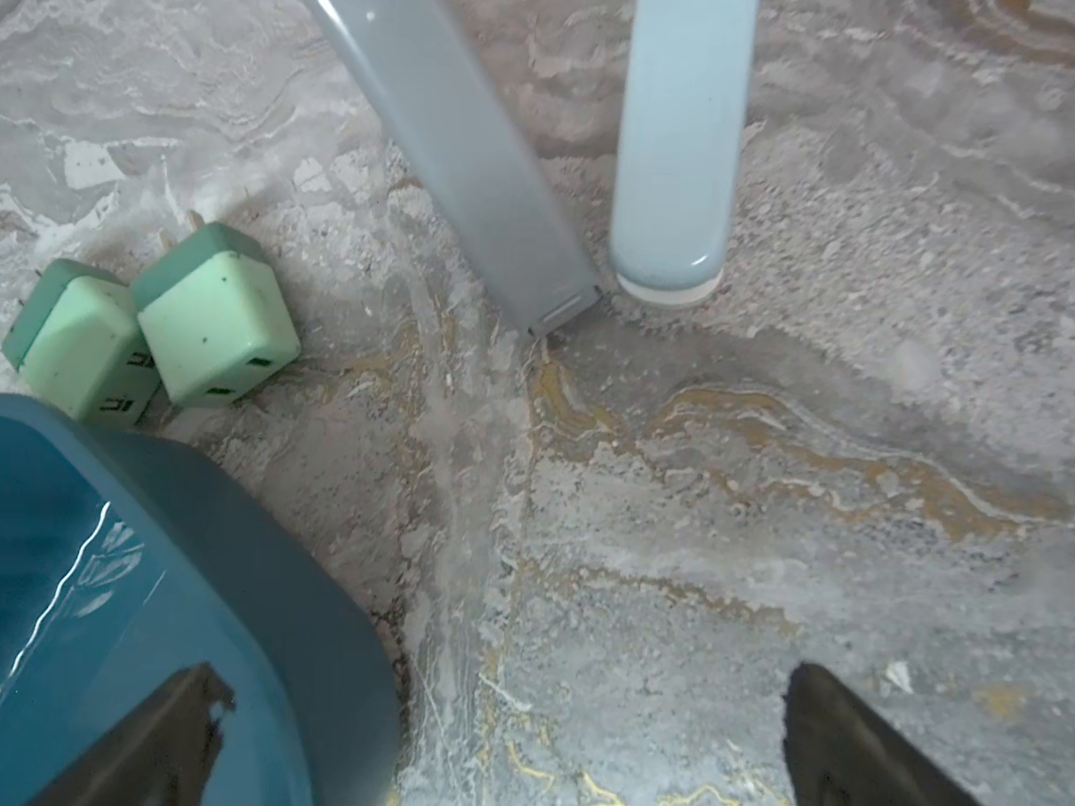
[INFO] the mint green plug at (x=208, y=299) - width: 4.4 cm
